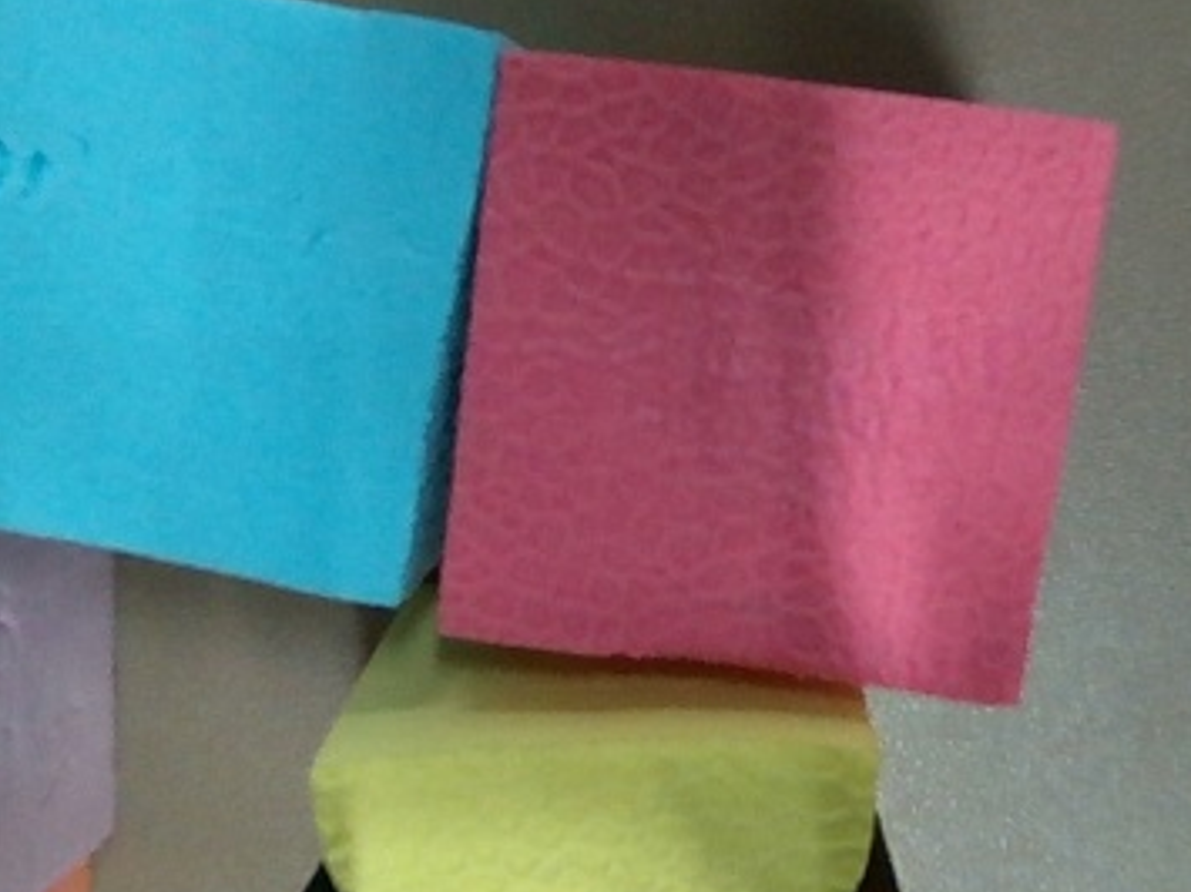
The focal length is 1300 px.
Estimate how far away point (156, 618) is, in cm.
19.3
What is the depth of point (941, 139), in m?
0.124
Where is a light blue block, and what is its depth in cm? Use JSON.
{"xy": [166, 223], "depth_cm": 12.7}
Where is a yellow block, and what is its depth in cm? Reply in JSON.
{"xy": [598, 863], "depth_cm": 12.7}
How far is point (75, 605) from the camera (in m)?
0.181
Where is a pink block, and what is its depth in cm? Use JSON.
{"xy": [776, 333], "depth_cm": 12.7}
